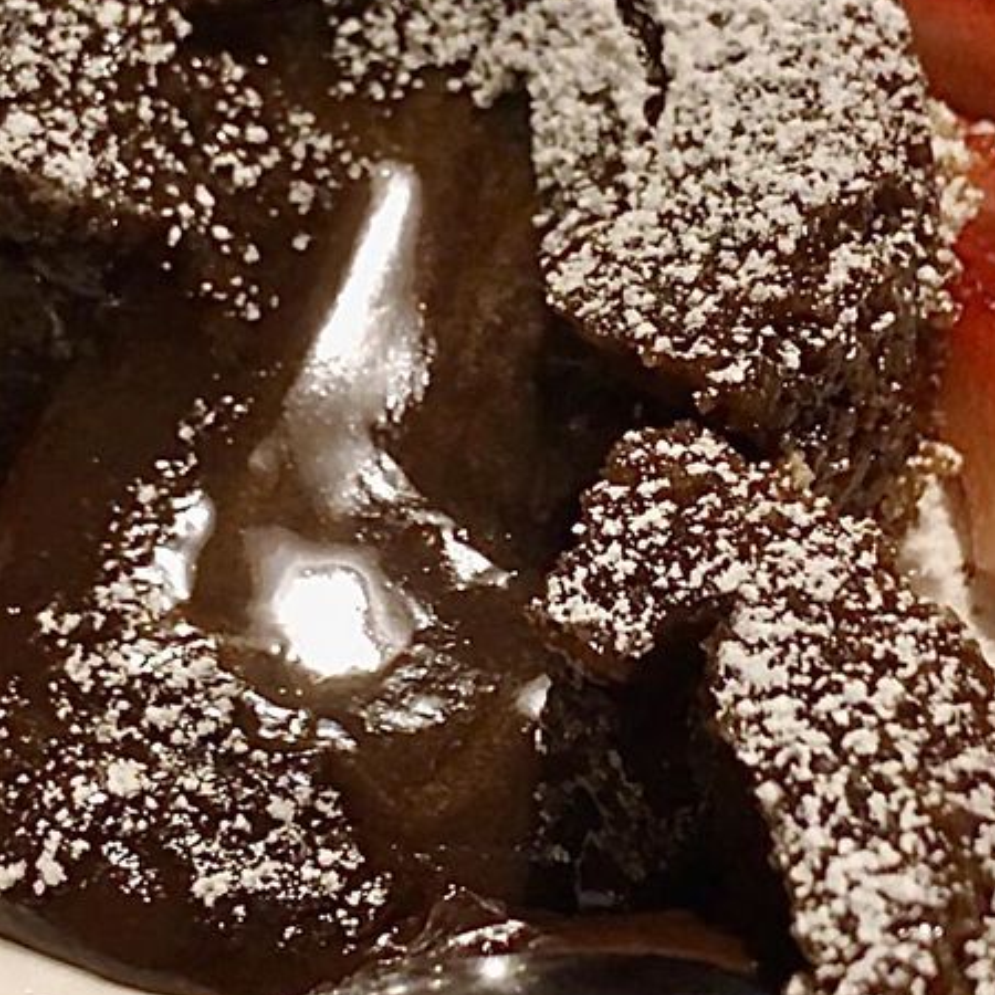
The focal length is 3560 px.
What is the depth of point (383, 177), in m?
0.237
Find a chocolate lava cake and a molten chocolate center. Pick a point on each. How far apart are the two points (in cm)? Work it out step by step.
Chocolate lava cake: at (410, 461), depth ≈ 22.8 cm
Molten chocolate center: at (295, 613), depth ≈ 22.3 cm
Gap across the image ≈ 1.2 cm
Depth gap = 22.8 − 22.3 = 0.5 cm
Total distance = √(gap across the image² + depth gap²) = √(1.2² + 0.5²) = 1.3 cm
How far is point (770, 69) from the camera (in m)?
0.234
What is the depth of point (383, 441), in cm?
22.8
